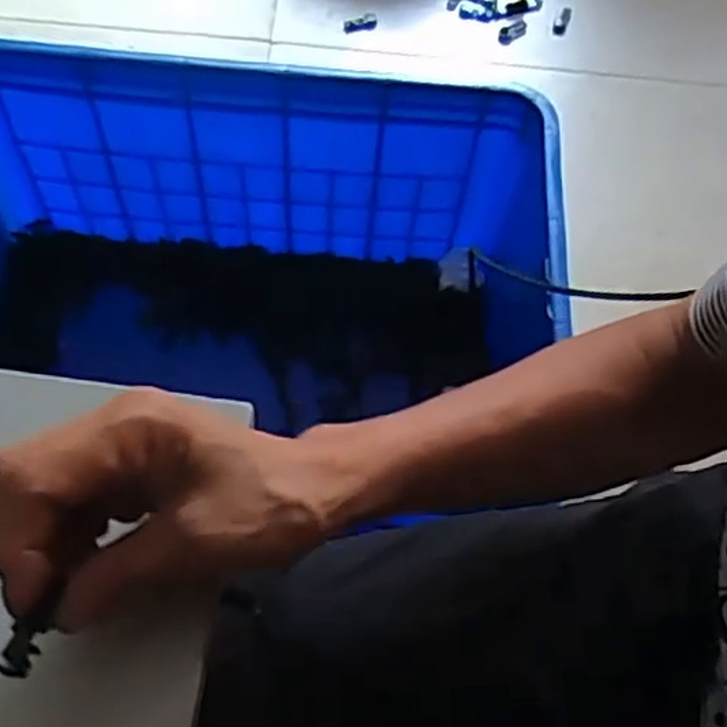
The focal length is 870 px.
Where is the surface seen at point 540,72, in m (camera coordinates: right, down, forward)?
(0.261, -0.429, 1.272)

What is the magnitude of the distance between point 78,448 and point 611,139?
1107 millimetres

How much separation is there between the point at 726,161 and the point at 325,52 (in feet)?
1.924

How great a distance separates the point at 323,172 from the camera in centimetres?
91.4

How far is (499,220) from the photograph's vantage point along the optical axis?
37.13 inches

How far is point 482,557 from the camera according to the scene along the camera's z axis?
1.453 ft

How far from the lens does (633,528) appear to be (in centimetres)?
46.8

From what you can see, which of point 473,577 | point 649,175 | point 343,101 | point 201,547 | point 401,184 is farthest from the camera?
point 649,175

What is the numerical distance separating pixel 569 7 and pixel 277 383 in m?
0.762

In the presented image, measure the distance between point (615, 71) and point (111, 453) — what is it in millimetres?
1179

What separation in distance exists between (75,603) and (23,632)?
18 mm

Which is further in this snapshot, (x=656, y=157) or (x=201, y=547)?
(x=656, y=157)

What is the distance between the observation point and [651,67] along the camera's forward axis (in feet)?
4.143

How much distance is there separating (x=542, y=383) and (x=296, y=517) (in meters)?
0.137

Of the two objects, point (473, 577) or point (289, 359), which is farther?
point (289, 359)

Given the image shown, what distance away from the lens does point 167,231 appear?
1033mm

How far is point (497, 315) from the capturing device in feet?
3.309

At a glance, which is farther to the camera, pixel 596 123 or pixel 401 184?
pixel 596 123

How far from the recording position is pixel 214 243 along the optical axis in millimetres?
1044

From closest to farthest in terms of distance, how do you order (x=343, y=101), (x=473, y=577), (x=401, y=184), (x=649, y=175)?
(x=473, y=577) < (x=343, y=101) < (x=401, y=184) < (x=649, y=175)

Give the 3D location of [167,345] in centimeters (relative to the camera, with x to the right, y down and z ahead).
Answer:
(-21.9, -2.1, 97.5)

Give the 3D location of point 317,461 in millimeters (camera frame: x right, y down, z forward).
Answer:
(-17, 36, 323)

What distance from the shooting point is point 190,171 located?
93.1 cm
